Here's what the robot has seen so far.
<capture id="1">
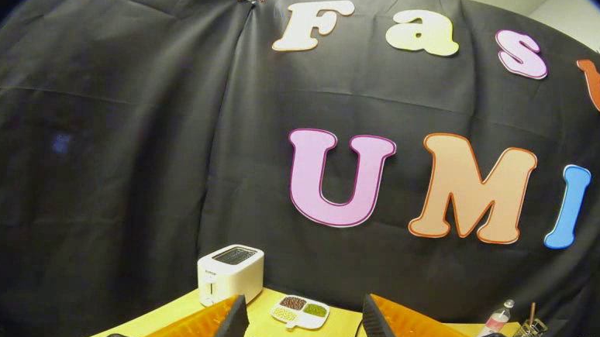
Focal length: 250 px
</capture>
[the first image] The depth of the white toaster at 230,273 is 53.1 cm.
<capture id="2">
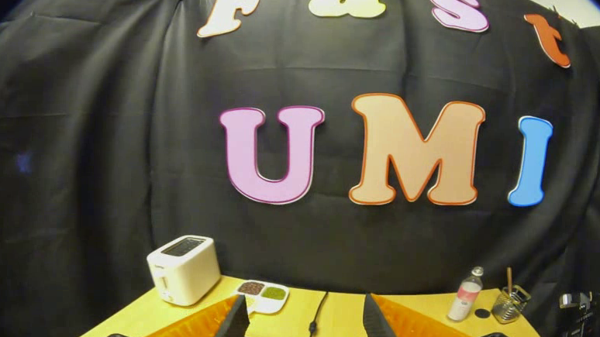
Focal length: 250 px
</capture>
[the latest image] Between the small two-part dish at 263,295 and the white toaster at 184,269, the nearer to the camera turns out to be the white toaster.
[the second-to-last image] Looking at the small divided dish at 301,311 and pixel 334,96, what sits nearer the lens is the small divided dish at 301,311.
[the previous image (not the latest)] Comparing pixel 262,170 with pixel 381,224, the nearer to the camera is pixel 381,224.
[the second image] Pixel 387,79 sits 58.0 cm from the camera.
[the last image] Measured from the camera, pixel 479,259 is 54.3 cm away.
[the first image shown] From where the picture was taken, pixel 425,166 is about 60.2 cm away.
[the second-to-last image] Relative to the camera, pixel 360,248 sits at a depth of 65.4 cm.
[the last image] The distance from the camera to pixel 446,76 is 53.0 cm.
